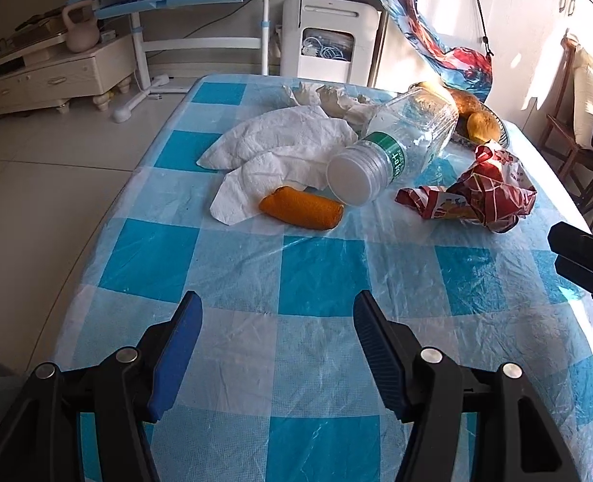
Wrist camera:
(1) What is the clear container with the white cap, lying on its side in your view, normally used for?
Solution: Holding drinks or other liquids
(2) Work out how far the crumpled red-and-white snack wrapper near (471, 195) is from the point at (94, 281). Roughly is fine. Answer in a sentence.
Solution: The crumpled red-and-white snack wrapper near (471, 195) and the point at (94, 281) sit about 0.25 m from each other.
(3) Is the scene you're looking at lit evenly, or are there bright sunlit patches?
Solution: Bright sunlit patches on the right
(4) Is the point at (228, 180) or is the point at (84, 361) the farther one from the camera? Answer in a sentence.
Solution: Between the point at (228, 180) and the point at (84, 361), the object deeper in the scene is the point at (228, 180).
(5) Is the point at (97, 292) farther from the camera than the crumpled red-and-white snack wrapper near (471, 195)? Write 1 for yes and 0 for no.
Solution: 0
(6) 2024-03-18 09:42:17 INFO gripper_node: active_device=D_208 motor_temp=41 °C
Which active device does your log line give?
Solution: D_208
(7) Say the depth of the point at (372, 23). Roughly is fine. Answer in a sentence.
Solution: From the lens, the point at (372, 23) is about 0.84 m away.
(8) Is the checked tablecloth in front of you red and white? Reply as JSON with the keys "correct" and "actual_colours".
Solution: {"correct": false, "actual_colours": "blue and white"}
